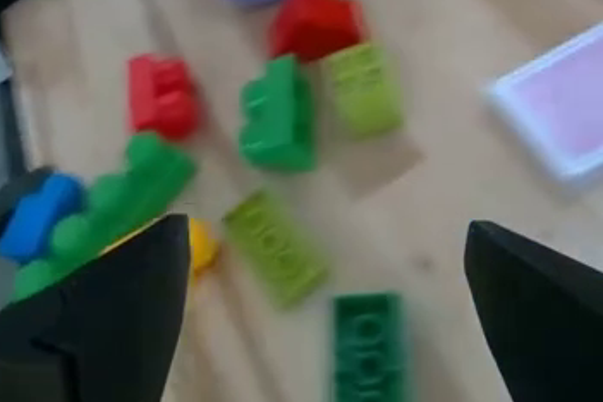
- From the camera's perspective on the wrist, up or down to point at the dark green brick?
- Down
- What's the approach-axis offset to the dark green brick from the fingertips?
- 94 millimetres
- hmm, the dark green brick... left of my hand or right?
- Right
